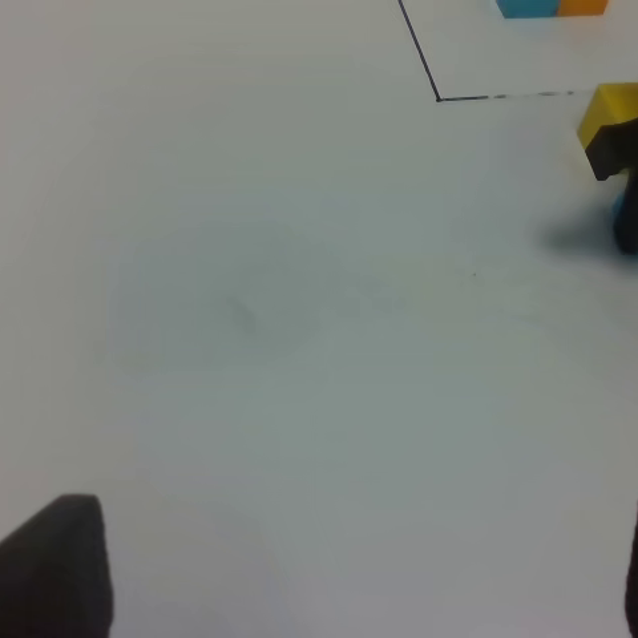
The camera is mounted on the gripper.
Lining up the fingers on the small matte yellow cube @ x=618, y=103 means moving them 6.2 in right and 0.3 in up.
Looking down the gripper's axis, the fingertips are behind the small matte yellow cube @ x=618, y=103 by 15.7 in.
